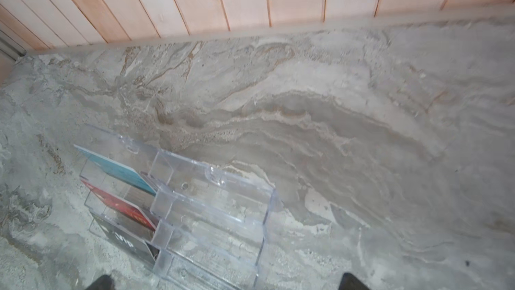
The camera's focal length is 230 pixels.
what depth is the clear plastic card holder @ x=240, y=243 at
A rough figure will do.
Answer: 0.24 m
